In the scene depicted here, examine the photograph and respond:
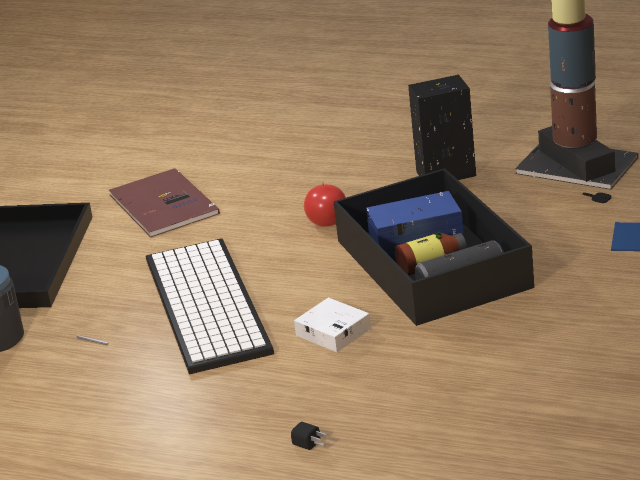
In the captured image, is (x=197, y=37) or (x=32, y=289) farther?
(x=197, y=37)

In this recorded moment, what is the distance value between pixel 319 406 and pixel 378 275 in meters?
0.325

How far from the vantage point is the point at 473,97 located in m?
3.387

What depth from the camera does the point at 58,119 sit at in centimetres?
350.4

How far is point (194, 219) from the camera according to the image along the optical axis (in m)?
3.085

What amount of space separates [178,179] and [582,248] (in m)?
0.752

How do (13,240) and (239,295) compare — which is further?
(13,240)

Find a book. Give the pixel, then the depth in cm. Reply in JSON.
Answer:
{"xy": [163, 202], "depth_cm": 313.8}

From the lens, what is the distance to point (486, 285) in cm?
274.7

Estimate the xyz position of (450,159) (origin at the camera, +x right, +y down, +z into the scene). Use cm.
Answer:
(22.1, -13.6, 308.9)

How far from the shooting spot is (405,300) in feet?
8.993

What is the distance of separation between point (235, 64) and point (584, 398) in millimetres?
1363

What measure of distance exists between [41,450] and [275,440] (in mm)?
332

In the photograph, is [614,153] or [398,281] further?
[614,153]

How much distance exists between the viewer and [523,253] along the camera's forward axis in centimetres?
274.8

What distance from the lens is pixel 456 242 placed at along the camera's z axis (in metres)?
2.855

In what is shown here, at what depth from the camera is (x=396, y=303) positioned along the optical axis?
278.5cm

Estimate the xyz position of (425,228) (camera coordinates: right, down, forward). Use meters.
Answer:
(0.166, -0.018, 2.873)
